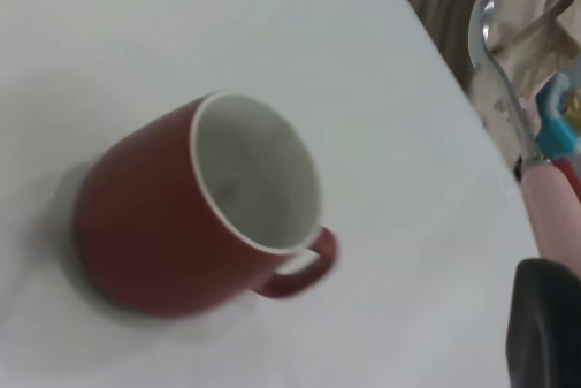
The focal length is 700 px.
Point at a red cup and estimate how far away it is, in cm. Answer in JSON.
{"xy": [191, 212], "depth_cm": 26.4}
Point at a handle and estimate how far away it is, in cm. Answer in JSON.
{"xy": [281, 286], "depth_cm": 35.8}
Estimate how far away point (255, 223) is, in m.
0.328
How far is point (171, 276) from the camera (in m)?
0.284
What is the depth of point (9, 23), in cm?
33.8
